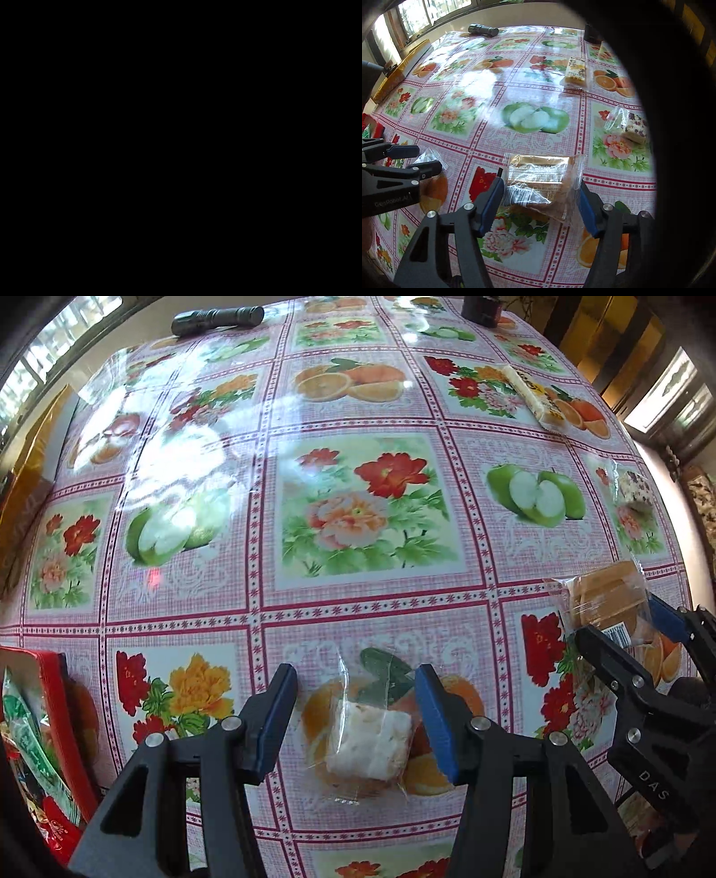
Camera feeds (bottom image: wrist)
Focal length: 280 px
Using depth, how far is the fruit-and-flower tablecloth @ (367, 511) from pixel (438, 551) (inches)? approx. 1.6 inches
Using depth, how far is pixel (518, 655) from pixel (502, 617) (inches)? approx. 0.8 inches
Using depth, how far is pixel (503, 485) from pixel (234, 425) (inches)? approx. 7.0 inches
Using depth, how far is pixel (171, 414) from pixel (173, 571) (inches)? approx. 6.2 inches
